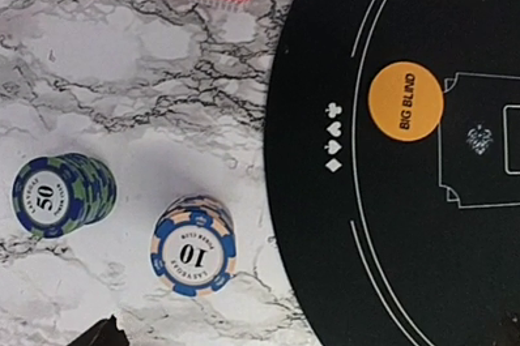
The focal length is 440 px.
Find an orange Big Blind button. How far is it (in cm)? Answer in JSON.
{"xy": [406, 94], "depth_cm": 26.6}
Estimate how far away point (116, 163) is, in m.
0.245
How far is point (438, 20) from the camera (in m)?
0.279
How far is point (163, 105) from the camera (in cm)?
25.2
